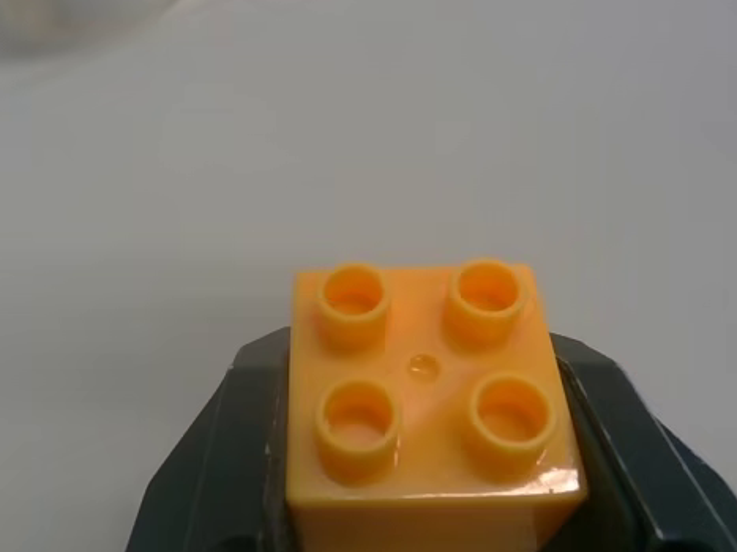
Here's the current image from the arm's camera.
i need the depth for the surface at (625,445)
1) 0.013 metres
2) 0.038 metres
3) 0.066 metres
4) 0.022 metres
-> 3
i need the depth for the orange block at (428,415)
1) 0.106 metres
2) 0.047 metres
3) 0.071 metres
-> 3
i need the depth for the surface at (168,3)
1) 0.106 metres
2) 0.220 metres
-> 2
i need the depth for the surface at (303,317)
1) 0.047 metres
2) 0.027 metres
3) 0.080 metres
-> 3
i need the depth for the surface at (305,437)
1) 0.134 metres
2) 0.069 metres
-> 2
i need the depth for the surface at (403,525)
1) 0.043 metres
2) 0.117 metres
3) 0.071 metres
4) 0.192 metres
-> 3
